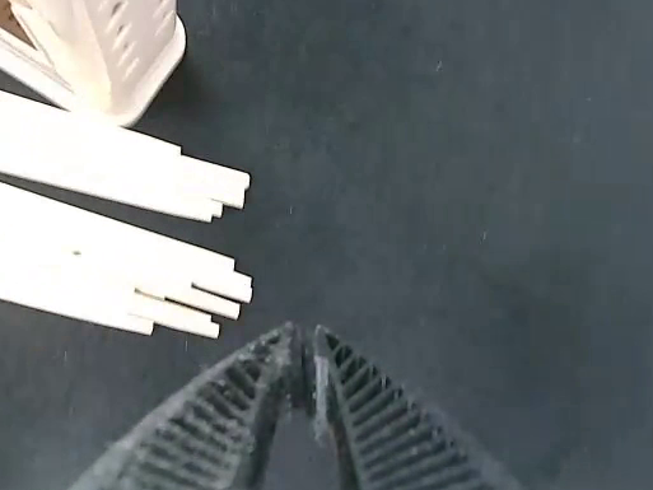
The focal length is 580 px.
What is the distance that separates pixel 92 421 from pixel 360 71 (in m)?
0.23

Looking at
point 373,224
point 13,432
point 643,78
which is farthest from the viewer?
point 643,78

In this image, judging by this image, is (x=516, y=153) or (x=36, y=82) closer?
(x=36, y=82)

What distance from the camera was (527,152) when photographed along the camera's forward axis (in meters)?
0.34

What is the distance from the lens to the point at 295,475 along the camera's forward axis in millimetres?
297

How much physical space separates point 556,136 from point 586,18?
80mm

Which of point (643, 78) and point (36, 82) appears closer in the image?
point (36, 82)

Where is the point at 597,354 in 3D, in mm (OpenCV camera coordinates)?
(162, 65, 342)

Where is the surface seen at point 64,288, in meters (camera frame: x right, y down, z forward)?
(-0.125, 0.021, 0.280)

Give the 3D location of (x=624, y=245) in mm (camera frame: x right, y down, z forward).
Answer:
(183, 0, 353)

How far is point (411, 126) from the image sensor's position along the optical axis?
1.077 ft

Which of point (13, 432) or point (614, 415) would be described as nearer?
point (13, 432)

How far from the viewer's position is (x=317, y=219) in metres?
0.31

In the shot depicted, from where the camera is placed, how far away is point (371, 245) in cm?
31.6

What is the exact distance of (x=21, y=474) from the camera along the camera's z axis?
270 mm

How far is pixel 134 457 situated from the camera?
0.09m

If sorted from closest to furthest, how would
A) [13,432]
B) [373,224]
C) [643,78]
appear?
[13,432], [373,224], [643,78]

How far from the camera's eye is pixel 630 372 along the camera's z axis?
1.136 feet

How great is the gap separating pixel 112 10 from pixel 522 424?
0.29 m

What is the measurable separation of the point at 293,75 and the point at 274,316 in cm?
13.0

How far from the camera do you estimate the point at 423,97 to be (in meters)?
0.33

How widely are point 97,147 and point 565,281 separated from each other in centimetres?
26.9

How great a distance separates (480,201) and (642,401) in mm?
158
